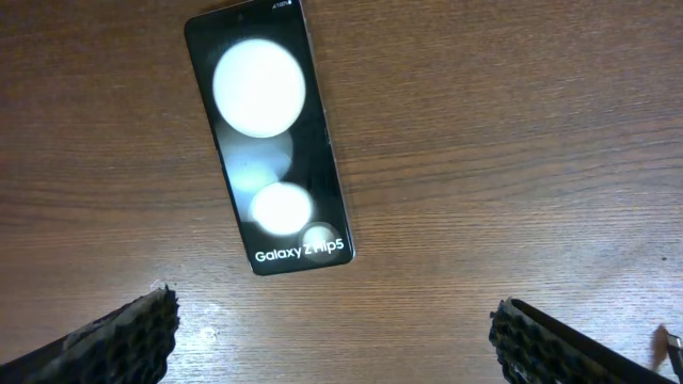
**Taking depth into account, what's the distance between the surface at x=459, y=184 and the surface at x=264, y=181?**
Approx. 120 mm.

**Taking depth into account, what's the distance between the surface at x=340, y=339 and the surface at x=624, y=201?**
Approx. 200 mm.

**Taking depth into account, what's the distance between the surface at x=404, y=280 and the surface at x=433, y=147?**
Approx. 88 mm.

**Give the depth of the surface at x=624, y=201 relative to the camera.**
Approx. 204 mm.

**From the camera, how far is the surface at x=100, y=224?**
Approx. 241 mm.

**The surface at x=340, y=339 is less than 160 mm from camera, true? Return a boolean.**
False

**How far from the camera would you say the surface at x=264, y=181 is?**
Approx. 215 mm.

